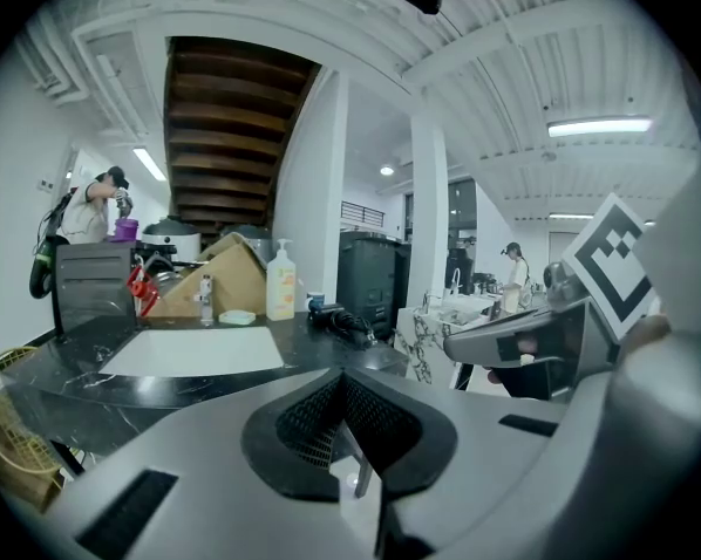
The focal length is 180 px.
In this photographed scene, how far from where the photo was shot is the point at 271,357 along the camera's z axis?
37.1 centimetres

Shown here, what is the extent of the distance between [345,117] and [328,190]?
2.022 feet

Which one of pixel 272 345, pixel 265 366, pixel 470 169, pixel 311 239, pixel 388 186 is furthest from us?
pixel 388 186

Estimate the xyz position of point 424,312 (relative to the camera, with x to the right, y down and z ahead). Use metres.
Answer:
(0.537, 0.232, 1.222)

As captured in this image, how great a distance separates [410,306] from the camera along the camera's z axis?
1.518 metres

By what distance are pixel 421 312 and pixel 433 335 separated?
0.265m

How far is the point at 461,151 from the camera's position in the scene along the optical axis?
189.2cm

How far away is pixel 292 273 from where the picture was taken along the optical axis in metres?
0.645

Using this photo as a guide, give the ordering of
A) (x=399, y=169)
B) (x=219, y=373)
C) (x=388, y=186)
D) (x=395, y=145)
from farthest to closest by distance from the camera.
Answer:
(x=388, y=186) → (x=399, y=169) → (x=395, y=145) → (x=219, y=373)

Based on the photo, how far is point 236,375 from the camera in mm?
282

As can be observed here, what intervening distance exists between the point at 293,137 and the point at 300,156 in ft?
2.096

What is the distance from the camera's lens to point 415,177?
57.93 inches

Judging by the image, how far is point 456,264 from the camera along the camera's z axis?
7.561 feet

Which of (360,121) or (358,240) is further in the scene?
(360,121)

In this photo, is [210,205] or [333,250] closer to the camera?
[333,250]

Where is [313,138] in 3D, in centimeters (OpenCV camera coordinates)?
(-30.1, -120.7, 125.0)

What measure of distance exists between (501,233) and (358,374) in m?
5.479

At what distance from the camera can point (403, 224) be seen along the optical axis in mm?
5277

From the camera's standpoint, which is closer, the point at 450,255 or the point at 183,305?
the point at 183,305

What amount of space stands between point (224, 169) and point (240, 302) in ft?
6.099

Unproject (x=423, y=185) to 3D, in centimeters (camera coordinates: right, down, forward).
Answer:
(65.7, -83.6, 141.1)

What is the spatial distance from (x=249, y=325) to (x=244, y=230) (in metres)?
1.284

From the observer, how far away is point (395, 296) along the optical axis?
1.616 metres
